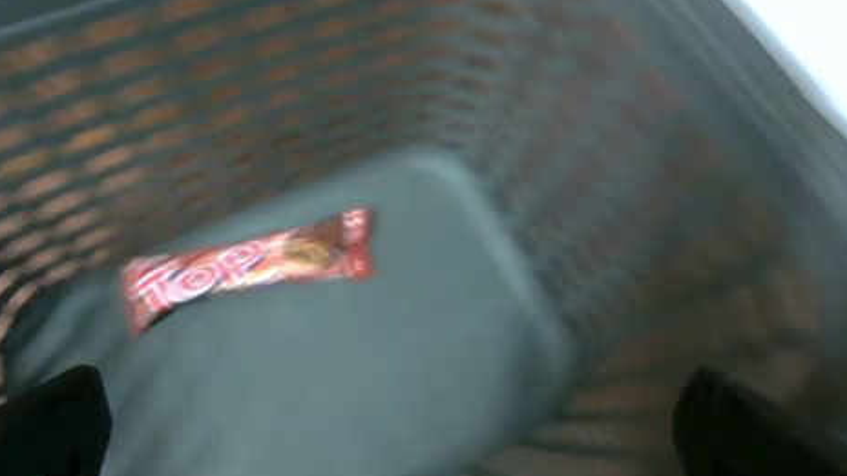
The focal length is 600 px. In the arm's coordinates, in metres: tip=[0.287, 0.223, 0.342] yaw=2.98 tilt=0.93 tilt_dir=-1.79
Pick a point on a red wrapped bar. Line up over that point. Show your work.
Red wrapped bar: pixel (245, 267)
Spot straight below the gripper: (354, 467)
Offset right in the picture ≈ -0.080 m
Offset up in the picture ≈ 0.125 m
Picture right, in the arm's axes = (cos(yaw), sin(yaw)) = (cos(2.98), sin(2.98)) = (-0.987, 0.161)
Picture up, in the arm's axes = (-sin(yaw), cos(yaw)) = (-0.161, -0.987)
Move = offset right · picture right + offset up · picture up = -0.080 · (-0.987, 0.161) + 0.125 · (-0.161, -0.987) = (0.059, -0.136) m
Target = tip + move = (0.287, 0.223) + (0.059, -0.136) = (0.346, 0.087) m
Distance to move = √(0.059² + (-0.136)²) = 0.148 m
Lined up already (within 0.02 m)? 0.148 ≥ 0.02, so no
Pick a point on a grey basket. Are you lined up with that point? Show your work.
Grey basket: pixel (716, 172)
Spot straight below the gripper: (354, 467)
Offset right in the picture ≈ 0.147 m
Offset up in the picture ≈ 0.108 m
Picture right, in the arm's axes = (cos(yaw), sin(yaw)) = (cos(2.98), sin(2.98)) = (-0.987, 0.161)
Picture up, in the arm's axes = (-sin(yaw), cos(yaw)) = (-0.161, -0.987)
Move = offset right · picture right + offset up · picture up = 0.147 · (-0.987, 0.161) + 0.108 · (-0.161, -0.987) = (-0.162, -0.083) m
Target = tip + move = (0.287, 0.223) + (-0.162, -0.083) = (0.125, 0.140) m
Distance to move = √((-0.162)² + (-0.083)²) = 0.182 m
Lined up (within 0.02 m)? 0.182 ≥ 0.02, so no
